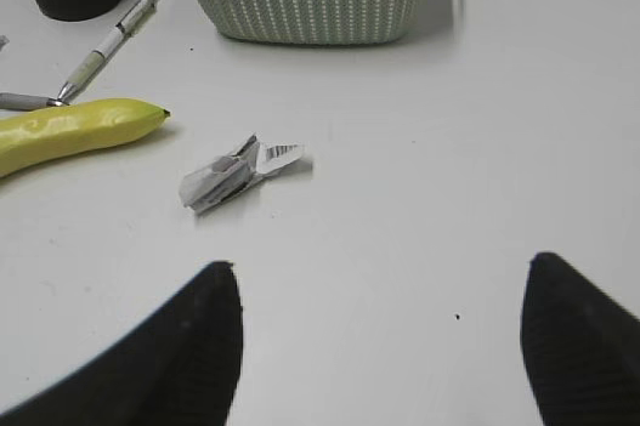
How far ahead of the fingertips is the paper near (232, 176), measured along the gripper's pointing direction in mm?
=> 265
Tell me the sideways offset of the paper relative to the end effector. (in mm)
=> left by 97
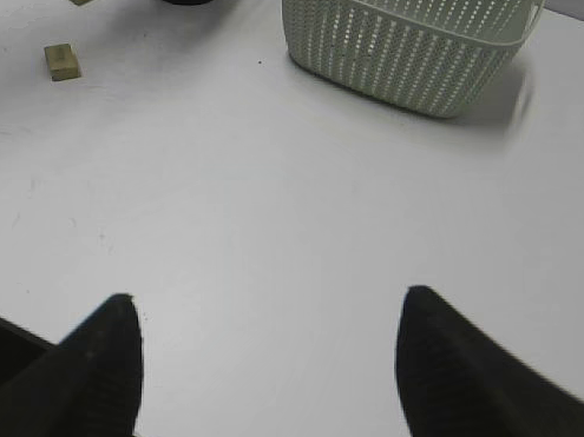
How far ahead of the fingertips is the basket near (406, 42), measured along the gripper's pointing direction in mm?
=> 357
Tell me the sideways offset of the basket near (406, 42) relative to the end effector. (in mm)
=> right by 109
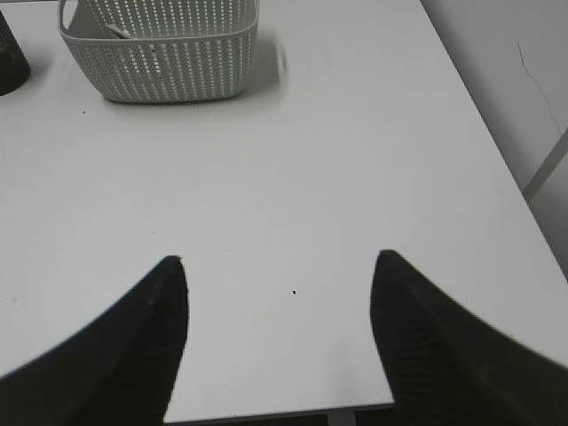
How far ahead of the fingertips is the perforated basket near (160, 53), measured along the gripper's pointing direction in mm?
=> 361
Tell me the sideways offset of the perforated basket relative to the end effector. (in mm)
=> left by 114
